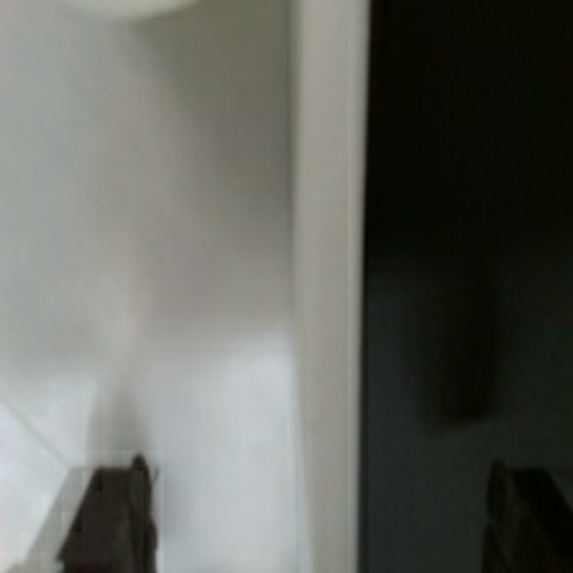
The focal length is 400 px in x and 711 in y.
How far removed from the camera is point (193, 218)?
76 mm

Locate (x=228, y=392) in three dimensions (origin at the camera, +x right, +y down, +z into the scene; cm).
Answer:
(-1.1, 1.2, 7.5)

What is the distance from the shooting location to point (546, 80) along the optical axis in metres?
0.079

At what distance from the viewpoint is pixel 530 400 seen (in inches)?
3.66

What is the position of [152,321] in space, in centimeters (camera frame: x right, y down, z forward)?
(-2.4, 0.4, 7.1)

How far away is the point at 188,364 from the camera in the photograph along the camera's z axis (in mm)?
73

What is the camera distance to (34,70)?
67 millimetres

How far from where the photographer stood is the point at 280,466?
0.079 m

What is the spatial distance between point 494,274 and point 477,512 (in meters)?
0.031

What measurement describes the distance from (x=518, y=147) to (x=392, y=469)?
4.6 centimetres

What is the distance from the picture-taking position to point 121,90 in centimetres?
7.0

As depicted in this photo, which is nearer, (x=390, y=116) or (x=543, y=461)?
(x=390, y=116)

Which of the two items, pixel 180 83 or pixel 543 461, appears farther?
pixel 543 461

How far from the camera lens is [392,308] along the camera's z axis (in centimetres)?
7.8

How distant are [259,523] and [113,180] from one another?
0.151 feet

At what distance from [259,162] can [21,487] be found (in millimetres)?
60

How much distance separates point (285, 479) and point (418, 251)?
0.036 metres

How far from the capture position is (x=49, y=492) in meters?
0.077

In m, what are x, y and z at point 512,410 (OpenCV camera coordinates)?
(0.050, 0.016, 0.091)

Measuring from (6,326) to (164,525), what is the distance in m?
0.035

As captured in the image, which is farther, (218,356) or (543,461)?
(543,461)
